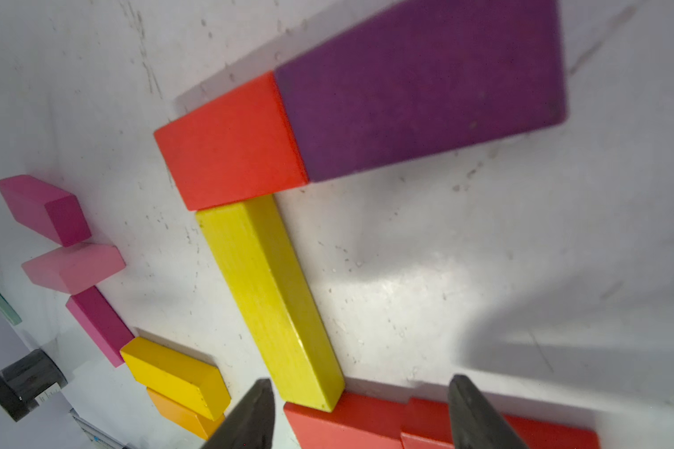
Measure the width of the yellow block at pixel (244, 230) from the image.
~30 mm
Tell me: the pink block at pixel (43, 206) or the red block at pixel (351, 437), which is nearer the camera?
the red block
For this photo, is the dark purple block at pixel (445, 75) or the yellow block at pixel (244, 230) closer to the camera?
the dark purple block
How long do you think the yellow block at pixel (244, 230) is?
~88 mm
